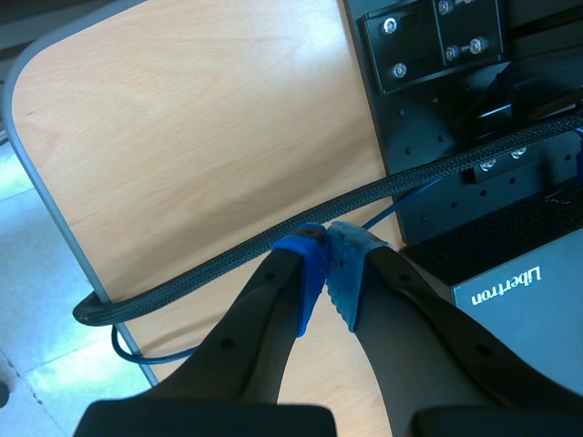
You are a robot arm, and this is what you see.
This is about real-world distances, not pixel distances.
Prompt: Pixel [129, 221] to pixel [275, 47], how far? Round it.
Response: 16 cm

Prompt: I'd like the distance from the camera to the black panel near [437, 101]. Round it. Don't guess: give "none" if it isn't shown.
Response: 28 cm, roughly.

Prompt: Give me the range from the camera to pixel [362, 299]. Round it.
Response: That's 11 cm.

